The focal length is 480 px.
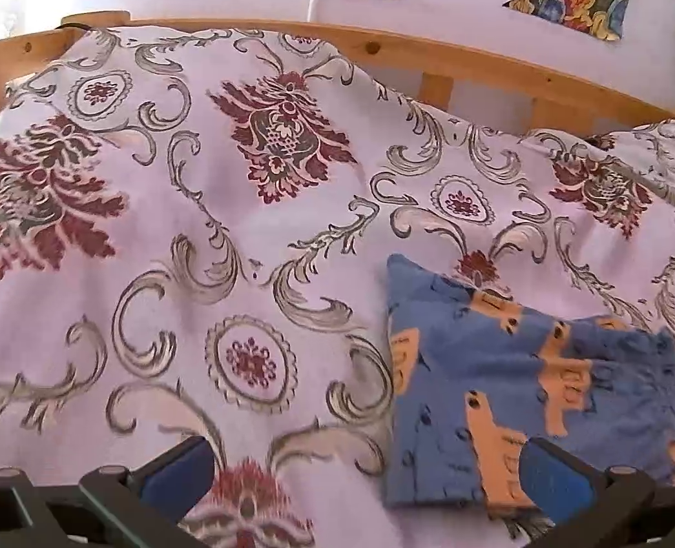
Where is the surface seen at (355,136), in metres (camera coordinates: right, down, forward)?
(0.019, -0.156, 0.527)

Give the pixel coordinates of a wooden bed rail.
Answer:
(342, 43)

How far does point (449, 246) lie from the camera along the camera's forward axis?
1.391 feet

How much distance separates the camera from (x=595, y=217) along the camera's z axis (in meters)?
0.479

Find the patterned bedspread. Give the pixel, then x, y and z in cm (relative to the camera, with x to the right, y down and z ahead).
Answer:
(168, 265), at (-11.6, -0.7, 31.6)

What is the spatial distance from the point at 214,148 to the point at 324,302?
181 mm

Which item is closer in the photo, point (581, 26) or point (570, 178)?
point (570, 178)

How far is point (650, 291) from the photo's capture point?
444mm

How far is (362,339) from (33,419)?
22.5 centimetres

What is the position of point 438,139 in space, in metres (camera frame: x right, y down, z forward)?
(0.111, -0.154, 0.518)

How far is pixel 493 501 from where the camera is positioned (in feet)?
0.693

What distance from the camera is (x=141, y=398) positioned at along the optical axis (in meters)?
0.247

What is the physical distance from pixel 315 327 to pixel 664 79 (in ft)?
2.802

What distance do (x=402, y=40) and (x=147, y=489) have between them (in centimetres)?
69.9

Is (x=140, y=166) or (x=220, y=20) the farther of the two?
(x=220, y=20)

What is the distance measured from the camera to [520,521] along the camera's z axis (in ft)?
0.718

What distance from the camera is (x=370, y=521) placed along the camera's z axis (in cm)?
21.9

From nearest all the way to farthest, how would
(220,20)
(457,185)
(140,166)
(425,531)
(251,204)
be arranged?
(425,531)
(140,166)
(251,204)
(457,185)
(220,20)

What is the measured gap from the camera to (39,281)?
0.240m
